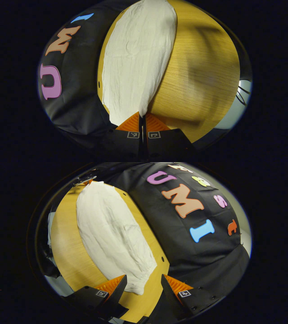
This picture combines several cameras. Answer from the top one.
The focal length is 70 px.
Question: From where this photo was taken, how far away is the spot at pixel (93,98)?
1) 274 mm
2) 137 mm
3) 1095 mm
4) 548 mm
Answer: 4

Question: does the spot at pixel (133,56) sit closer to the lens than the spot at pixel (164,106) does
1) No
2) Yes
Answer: 1

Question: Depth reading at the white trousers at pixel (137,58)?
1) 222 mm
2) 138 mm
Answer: 2

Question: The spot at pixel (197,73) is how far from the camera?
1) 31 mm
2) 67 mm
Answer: 2

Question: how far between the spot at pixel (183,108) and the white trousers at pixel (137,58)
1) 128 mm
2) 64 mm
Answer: 1

